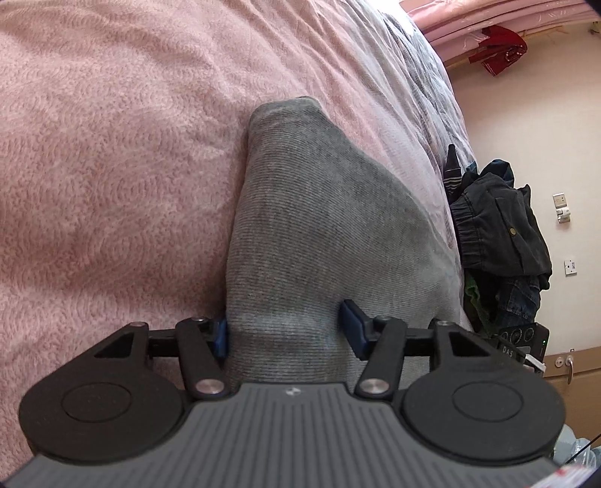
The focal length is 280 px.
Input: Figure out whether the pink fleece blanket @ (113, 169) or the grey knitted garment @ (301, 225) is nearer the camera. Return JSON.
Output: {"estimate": "pink fleece blanket"}
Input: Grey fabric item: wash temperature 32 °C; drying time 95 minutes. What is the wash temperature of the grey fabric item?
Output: 32 °C
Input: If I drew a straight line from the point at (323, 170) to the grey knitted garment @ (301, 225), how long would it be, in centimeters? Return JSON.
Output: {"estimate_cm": 3.6}
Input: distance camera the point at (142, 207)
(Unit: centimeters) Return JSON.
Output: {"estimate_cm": 10.7}
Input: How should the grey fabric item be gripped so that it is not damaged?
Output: Gently, by a fold, without pulling hard
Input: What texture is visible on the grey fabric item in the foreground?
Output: Fine ribbed lines
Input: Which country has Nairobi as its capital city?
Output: Kenya
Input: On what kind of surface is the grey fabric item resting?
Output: It is resting on a soft pink textile covering.
